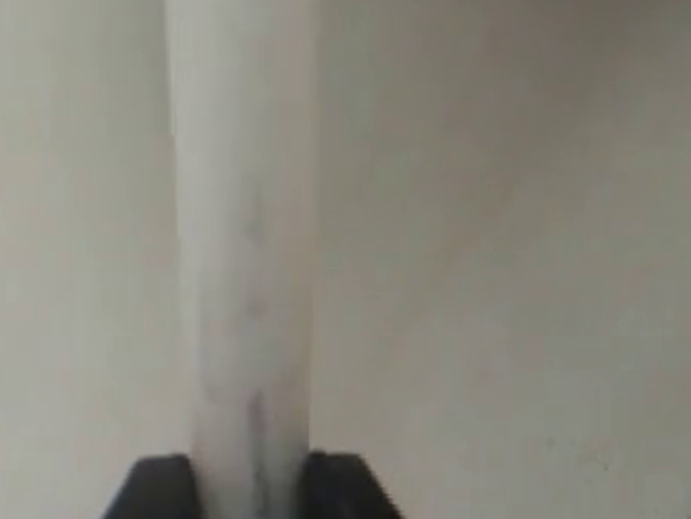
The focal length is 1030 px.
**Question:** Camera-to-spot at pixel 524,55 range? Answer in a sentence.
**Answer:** The camera is separated from the spot at pixel 524,55 by 21 centimeters.

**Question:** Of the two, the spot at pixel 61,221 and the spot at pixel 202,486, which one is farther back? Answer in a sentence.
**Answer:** Of the spot at pixel 61,221 and the spot at pixel 202,486, the more remote from the camera is the spot at pixel 61,221.

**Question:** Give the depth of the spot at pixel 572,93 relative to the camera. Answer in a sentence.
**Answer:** In this image, the depth of the spot at pixel 572,93 is roughly 20 centimeters.

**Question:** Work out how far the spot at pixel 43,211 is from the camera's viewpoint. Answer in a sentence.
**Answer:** The spot at pixel 43,211 has a depth from the camera of 33 centimeters.

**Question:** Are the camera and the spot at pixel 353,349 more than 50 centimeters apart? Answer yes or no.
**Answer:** no

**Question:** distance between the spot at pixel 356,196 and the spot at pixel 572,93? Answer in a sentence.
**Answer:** Measured point to point, the spot at pixel 356,196 and the spot at pixel 572,93 are 6 centimeters apart.

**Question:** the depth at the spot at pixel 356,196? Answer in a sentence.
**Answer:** The camera sees the spot at pixel 356,196 at a depth of 24 centimeters.

